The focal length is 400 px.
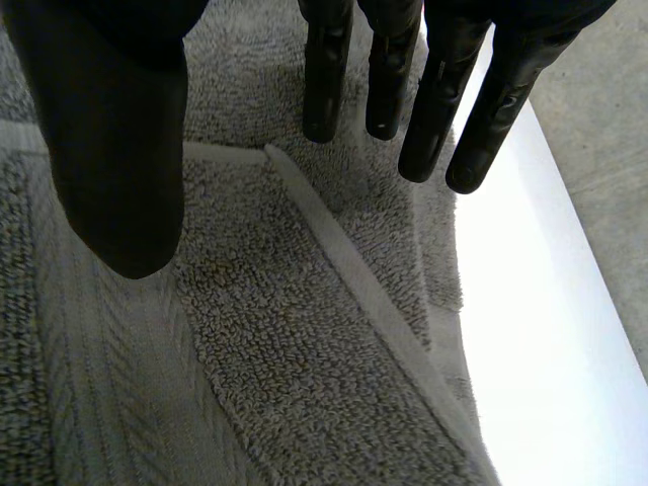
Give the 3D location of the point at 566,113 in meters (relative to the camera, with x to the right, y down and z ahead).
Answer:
(0.338, -0.173, 0.542)

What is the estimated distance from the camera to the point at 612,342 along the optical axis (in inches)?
17.49

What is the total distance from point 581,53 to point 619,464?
0.493 m

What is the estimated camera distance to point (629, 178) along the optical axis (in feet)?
1.595

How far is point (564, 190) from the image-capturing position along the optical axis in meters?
0.526

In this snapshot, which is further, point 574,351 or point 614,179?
point 614,179

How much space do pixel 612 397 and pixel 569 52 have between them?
444 millimetres

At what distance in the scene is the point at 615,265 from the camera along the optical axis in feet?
1.614

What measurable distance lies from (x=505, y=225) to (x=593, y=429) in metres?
0.198

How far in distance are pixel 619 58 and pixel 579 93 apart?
0.054 metres

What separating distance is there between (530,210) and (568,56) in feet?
0.866

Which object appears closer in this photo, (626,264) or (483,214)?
(483,214)

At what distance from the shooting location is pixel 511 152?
47.2cm

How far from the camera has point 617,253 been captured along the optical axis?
19.33 inches

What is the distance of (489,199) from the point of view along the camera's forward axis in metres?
0.393

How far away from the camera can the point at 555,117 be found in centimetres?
55.3

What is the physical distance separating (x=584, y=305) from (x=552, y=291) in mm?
69

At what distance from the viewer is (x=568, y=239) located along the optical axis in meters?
0.477

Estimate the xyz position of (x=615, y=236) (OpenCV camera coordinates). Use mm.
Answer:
(368, -4, 494)

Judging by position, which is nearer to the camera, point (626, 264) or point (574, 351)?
point (574, 351)

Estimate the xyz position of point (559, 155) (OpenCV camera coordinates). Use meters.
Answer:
(0.330, -0.116, 0.547)
